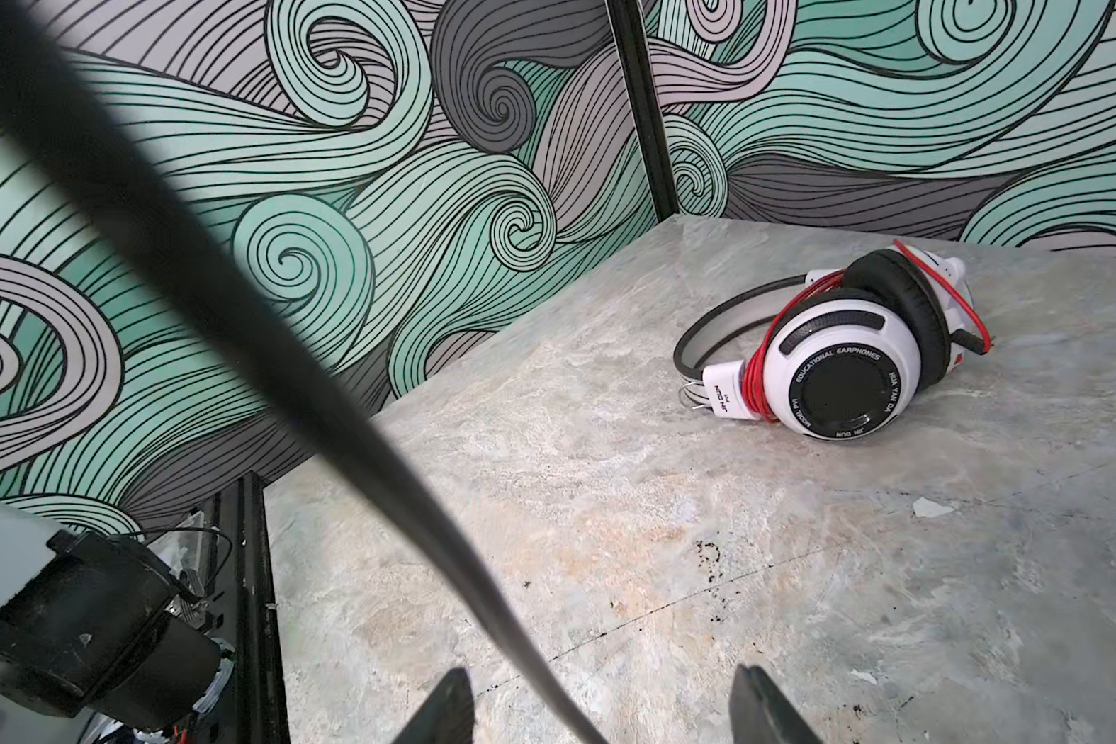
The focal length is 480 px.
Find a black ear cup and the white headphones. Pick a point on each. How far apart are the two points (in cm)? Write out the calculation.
Black ear cup: at (881, 273), depth ≈ 33.0 cm
White headphones: at (867, 334), depth ≈ 30.0 cm
Offset in the image plane ≈ 5.2 cm
Depth offset = 33.0 - 30.0 = 3.0 cm
Total distance = √(offset in the image plane² + depth offset²) = √(5.2² + 3.0²) = 6.0 cm
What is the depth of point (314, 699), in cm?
34.6
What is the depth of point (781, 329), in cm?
33.5
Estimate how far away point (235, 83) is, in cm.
49.9
